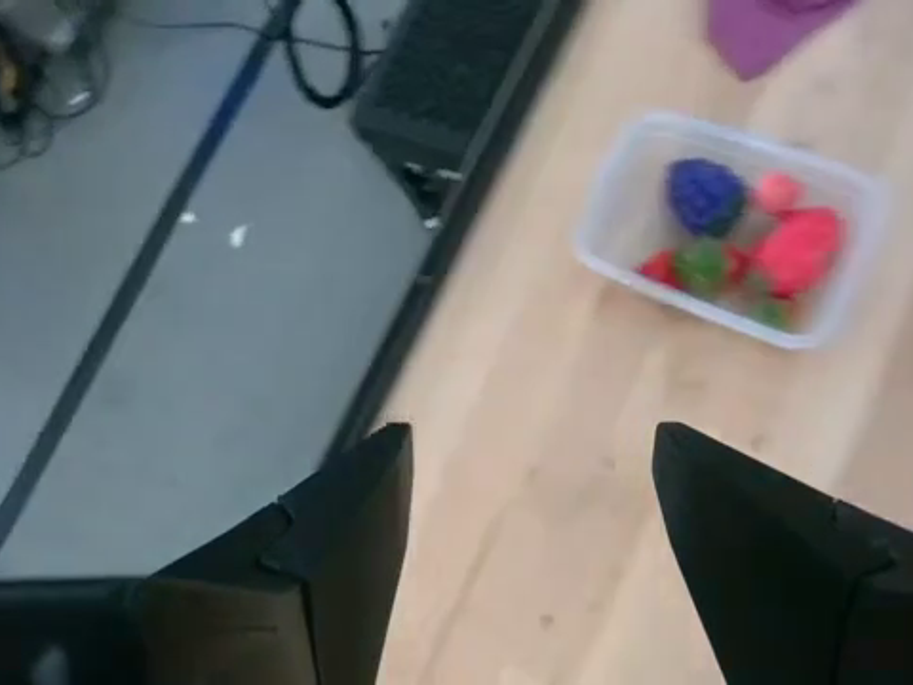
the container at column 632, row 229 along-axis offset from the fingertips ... 362 millimeters
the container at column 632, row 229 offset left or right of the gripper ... Right by 99 millimeters
